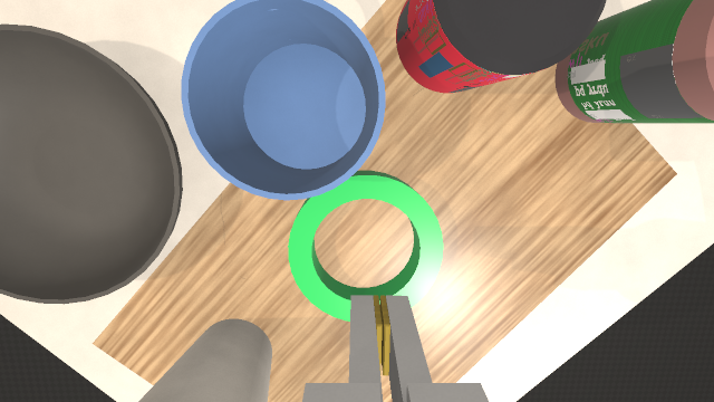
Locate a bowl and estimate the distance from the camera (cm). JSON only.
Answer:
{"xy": [78, 171], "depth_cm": 25.9}

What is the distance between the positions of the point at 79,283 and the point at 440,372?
0.906 ft

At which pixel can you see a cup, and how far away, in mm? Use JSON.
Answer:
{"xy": [220, 367], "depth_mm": 223}

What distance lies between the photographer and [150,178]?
261mm

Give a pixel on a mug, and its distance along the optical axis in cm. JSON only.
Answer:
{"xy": [283, 96], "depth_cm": 25.4}

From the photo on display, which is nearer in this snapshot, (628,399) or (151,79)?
(151,79)

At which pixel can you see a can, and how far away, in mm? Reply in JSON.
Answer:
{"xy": [489, 38], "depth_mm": 151}

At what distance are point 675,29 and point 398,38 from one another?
0.139 m

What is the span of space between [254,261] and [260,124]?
0.338 ft

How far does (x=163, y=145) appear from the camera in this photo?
245mm

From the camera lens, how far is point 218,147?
183 mm

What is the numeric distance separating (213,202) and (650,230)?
1.104ft

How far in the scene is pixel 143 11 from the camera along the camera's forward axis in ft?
0.799

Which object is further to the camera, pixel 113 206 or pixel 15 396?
pixel 15 396

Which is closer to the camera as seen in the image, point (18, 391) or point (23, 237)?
point (23, 237)

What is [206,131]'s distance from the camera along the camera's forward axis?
0.179m

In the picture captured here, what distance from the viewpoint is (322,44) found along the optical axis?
0.779 ft

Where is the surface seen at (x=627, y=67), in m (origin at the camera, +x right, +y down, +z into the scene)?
(0.143, -0.071, 0.196)

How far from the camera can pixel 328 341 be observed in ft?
0.978

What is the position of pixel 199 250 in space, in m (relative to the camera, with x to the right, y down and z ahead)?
(-0.119, 0.037, 0.278)

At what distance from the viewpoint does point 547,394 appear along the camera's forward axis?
1.378 m
